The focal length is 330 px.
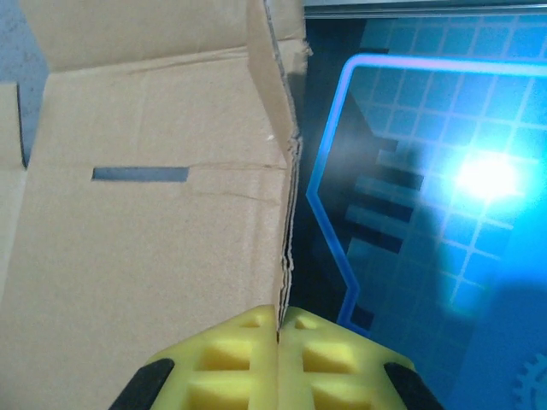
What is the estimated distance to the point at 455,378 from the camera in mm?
391

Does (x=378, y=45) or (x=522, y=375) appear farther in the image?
(x=378, y=45)

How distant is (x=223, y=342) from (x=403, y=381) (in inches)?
1.44

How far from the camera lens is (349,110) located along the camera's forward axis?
48.2 cm

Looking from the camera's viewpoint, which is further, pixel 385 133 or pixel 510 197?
pixel 385 133

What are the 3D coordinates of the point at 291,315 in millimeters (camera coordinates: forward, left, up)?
(83, -4, -28)

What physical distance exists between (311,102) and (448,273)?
309mm

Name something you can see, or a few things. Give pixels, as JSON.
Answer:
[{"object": "cardboard panel", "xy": [146, 247]}]

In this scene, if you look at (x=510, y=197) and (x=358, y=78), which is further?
(x=358, y=78)

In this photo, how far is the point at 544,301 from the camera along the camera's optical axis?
1.149 ft

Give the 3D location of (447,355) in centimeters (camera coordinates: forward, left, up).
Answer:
(39.7, -21.0, -18.2)

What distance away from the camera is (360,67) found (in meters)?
0.475

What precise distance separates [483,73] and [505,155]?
0.338ft

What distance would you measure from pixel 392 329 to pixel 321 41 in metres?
0.430

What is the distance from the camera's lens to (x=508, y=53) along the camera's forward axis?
1.240 feet

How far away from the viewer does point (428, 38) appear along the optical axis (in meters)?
0.427

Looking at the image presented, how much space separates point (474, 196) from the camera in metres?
0.390

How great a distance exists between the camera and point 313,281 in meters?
0.498
